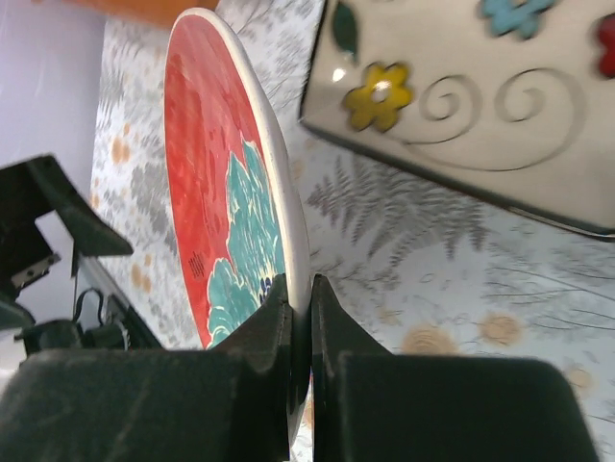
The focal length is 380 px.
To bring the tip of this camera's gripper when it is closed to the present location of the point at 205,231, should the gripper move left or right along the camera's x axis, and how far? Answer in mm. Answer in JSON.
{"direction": "left", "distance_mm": 67}

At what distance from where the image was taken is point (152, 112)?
1.794 feet

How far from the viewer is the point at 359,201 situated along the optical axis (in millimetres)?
302

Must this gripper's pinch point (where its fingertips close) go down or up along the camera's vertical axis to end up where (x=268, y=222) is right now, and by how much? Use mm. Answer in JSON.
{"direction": "up", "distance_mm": 24}

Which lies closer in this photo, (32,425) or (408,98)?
(32,425)

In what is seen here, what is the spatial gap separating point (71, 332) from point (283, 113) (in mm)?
473

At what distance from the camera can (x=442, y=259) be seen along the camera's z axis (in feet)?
0.843

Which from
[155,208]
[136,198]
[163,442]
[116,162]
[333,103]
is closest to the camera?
[163,442]

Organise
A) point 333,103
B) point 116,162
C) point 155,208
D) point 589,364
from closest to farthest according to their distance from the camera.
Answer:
point 589,364 < point 333,103 < point 155,208 < point 116,162

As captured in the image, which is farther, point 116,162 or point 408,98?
point 116,162

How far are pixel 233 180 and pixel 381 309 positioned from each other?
16.2 centimetres

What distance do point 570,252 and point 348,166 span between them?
0.541ft

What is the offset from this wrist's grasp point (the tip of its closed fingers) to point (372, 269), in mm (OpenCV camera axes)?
(52, 7, 148)

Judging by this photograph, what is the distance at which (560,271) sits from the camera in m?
0.209

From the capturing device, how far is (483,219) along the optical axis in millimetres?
237

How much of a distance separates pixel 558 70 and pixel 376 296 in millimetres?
185

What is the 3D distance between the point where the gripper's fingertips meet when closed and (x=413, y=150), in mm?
115

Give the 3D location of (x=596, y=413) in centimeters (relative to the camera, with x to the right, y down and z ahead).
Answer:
(15.6, 9.6, 20.2)

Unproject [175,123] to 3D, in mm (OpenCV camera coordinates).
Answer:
(-81, -68, 229)

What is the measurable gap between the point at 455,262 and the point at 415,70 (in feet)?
0.406

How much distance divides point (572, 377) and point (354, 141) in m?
0.187

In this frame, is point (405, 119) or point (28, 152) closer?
point (405, 119)

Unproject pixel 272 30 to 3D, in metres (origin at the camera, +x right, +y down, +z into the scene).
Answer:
(-0.034, -0.198, 0.363)

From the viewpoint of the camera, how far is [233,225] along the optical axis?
8.18 inches

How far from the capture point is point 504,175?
7.30 inches

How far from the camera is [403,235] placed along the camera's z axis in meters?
0.277

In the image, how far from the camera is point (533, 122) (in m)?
0.180
